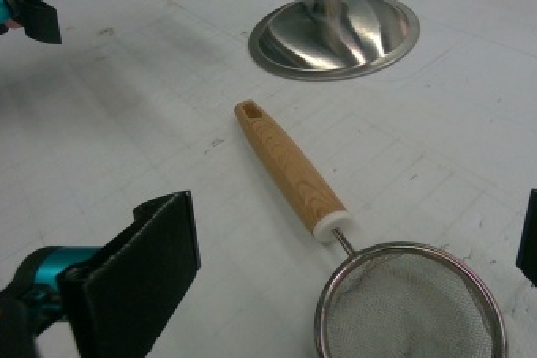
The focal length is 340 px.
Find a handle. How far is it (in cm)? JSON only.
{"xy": [311, 199], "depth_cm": 16.4}
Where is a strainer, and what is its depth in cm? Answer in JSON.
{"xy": [409, 324], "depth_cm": 14.4}
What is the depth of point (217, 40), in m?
0.317
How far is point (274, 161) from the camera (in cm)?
18.7
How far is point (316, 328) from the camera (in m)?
0.140
